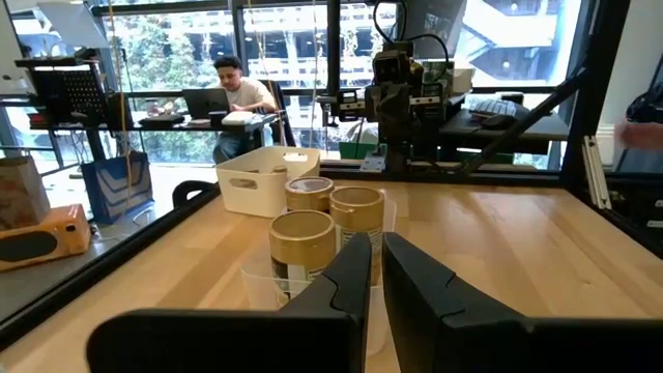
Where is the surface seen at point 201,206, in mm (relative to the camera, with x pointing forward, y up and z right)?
(641, -31, -254)

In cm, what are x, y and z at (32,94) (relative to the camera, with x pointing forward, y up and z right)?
(214.3, 61.7, -194.8)

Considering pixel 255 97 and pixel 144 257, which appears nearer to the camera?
pixel 144 257

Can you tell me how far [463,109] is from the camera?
4.261 feet

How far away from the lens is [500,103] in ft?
4.058

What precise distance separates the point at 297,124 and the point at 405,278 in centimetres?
300.2

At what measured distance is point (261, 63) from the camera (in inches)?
114.58

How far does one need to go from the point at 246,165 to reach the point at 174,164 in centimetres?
284.6

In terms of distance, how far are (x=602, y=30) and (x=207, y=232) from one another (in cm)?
76.5

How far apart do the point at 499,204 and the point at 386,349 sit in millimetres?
405

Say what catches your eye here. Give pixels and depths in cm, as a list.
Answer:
- desk (184, 126): 204.4 cm

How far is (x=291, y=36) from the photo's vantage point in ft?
9.388

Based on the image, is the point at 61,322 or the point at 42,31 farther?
the point at 42,31

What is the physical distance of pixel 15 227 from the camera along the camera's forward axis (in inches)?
80.07

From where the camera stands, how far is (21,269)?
6.608 ft

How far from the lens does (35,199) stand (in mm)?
2099

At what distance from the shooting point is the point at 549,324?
0.035 metres
